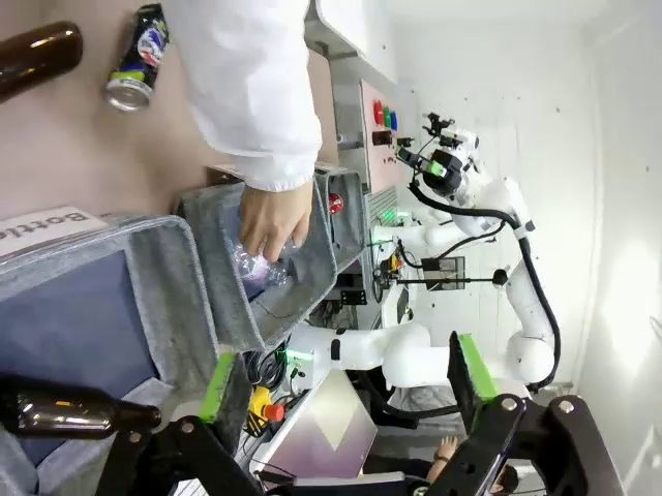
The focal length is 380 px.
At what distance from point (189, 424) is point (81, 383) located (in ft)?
1.018

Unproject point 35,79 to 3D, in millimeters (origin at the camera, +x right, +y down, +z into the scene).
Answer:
(-261, -154, 228)

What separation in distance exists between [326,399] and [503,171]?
289.5 centimetres

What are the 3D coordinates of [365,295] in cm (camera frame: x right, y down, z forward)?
(19.7, 24.0, 214.9)

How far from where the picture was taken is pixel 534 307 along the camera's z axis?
81.7cm

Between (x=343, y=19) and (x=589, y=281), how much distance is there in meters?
3.334

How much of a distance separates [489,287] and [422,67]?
7.333 feet

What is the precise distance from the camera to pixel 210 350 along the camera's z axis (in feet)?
1.344

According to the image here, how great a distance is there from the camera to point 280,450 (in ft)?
2.888

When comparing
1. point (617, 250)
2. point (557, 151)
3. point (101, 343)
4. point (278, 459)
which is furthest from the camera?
point (557, 151)

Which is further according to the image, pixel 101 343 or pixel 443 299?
pixel 443 299

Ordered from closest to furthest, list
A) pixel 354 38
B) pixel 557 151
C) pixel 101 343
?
pixel 101 343, pixel 354 38, pixel 557 151

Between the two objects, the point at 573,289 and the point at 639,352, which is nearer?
the point at 639,352

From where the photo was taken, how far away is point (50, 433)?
0.749 ft

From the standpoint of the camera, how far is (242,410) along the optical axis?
0.410ft

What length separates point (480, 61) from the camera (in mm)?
2958

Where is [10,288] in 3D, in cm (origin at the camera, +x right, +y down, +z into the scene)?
(-27.8, 3.1, 23.8)

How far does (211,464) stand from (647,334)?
116.10 inches

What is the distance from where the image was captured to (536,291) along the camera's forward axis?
808 millimetres

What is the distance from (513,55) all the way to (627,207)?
1679 mm

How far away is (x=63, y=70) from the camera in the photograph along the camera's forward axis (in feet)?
0.824

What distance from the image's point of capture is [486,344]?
11.875 feet

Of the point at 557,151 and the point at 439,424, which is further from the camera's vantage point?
the point at 439,424
